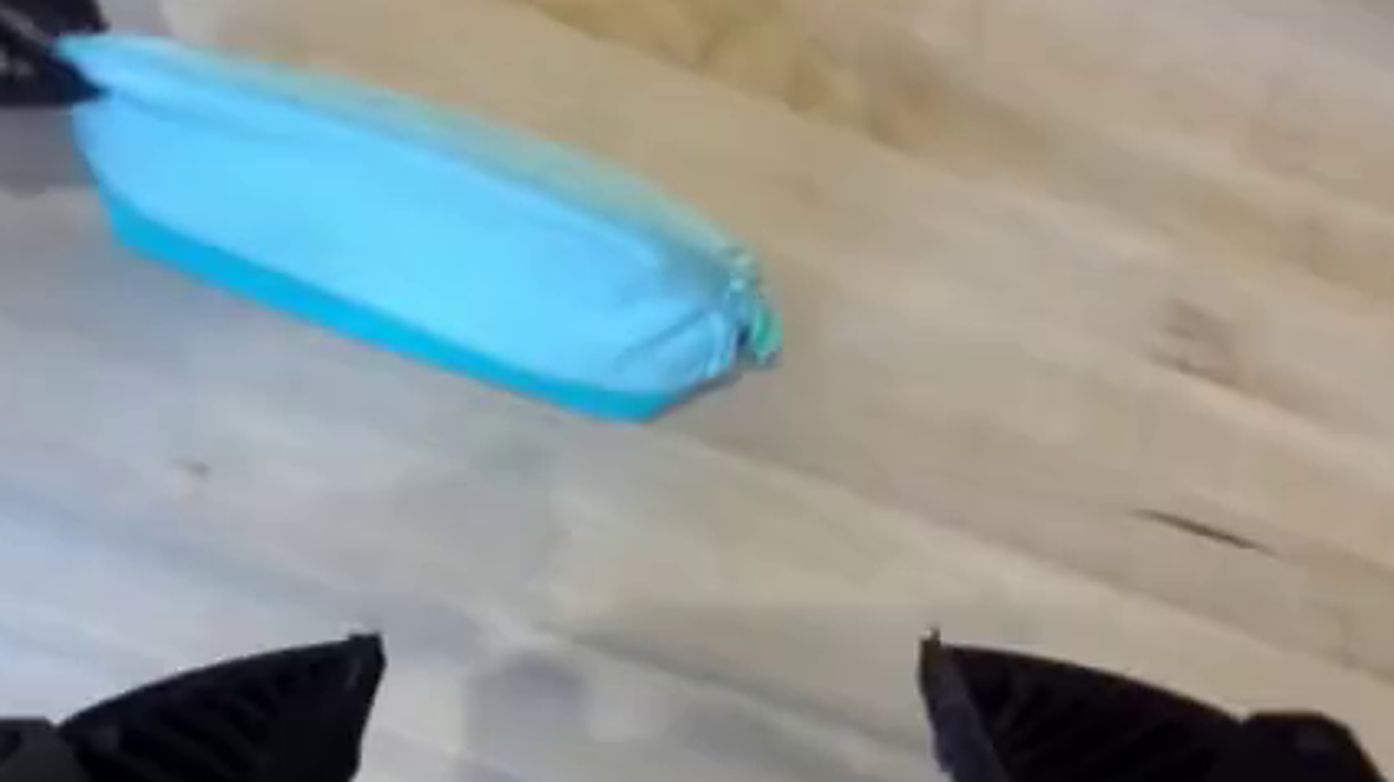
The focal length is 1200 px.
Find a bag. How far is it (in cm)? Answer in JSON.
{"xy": [409, 228], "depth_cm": 38.4}
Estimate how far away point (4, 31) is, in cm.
36.9
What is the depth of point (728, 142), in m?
0.468
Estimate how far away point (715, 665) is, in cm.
46.0
